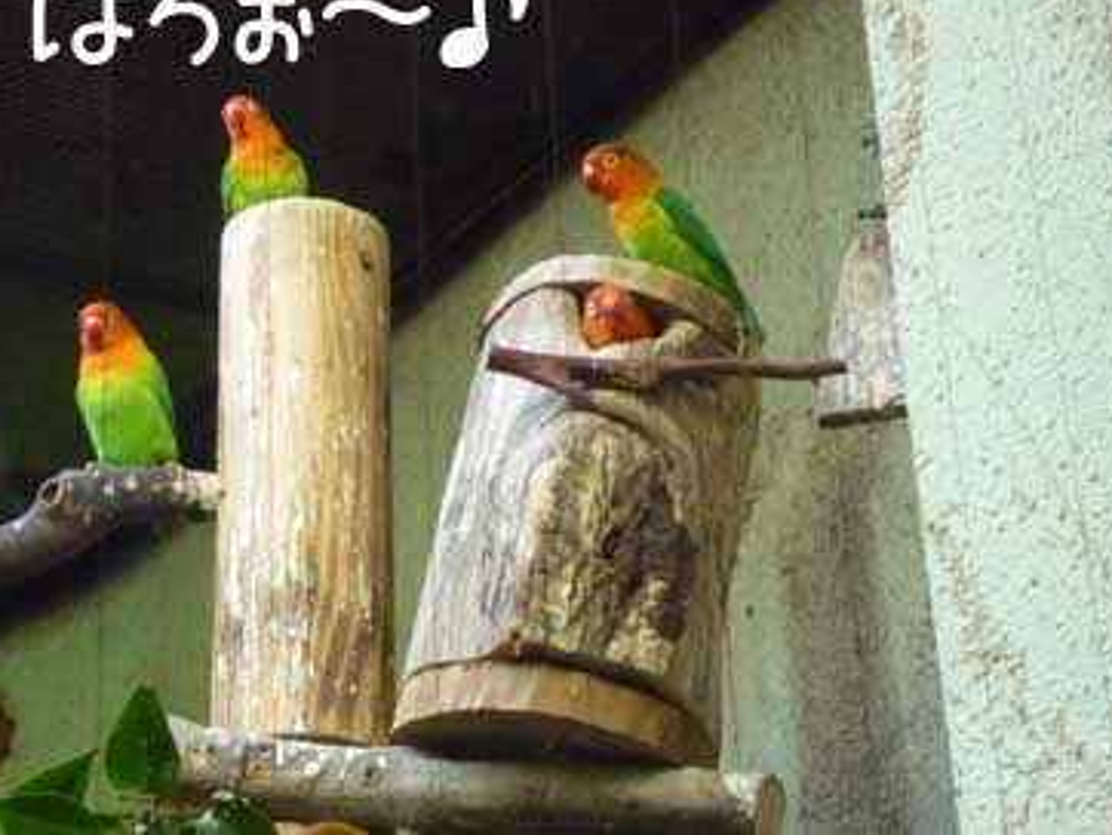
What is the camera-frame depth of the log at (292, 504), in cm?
173.0
